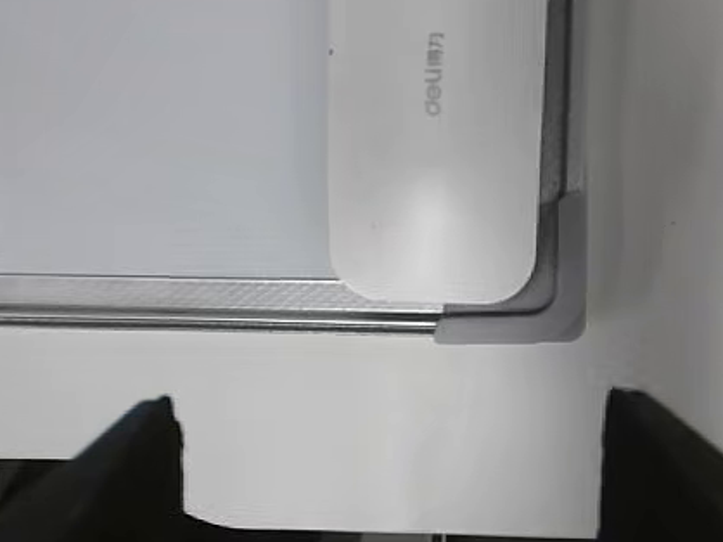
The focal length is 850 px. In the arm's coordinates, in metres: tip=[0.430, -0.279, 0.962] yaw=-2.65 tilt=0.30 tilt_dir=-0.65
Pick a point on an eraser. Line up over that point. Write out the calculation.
Eraser: pixel (435, 99)
Where the gripper would land: (437, 287)
Error right in the picture ≈ -0.001 m
Error up in the picture ≈ 0.056 m
Picture right, in the arm's axes = (cos(yaw), sin(yaw)) = (cos(-2.65), sin(-2.65)) = (-0.882, -0.472)
Picture up, in the arm's axes = (-sin(yaw), cos(yaw)) = (0.472, -0.882)
Move = error right × picture right + error up × picture up = -0.001 × (-0.882, -0.472) + 0.056 × (0.472, -0.882) = (0.027, -0.049) m
Goal = tip + move = (0.430, -0.279) + (0.027, -0.049) = (0.457, -0.328) m
Length of the move = √(0.027² + (-0.049)²) = 0.056 m
Lined up already (within 0.02 m)? 0.056 ≥ 0.02, so no
